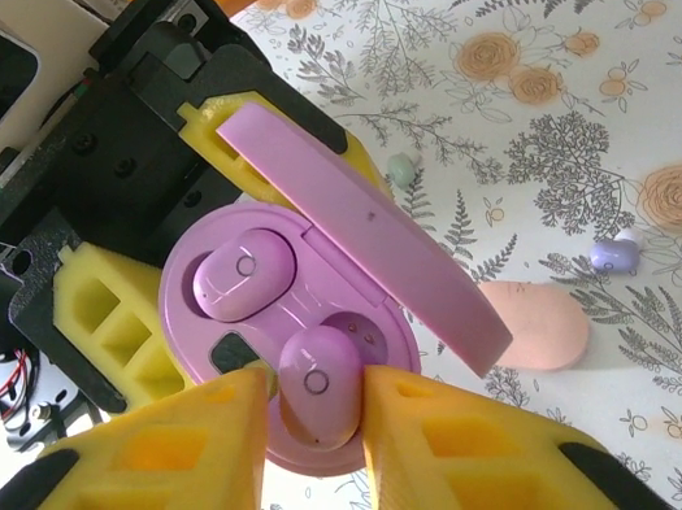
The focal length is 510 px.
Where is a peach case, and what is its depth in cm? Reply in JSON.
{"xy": [534, 325], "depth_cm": 23.6}
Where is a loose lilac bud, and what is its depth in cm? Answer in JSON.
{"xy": [616, 256], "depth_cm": 24.6}
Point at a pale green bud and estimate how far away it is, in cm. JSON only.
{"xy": [400, 165], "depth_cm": 31.9}
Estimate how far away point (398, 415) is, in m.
0.071
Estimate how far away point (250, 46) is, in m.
0.149
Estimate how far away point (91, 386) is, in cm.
11.5
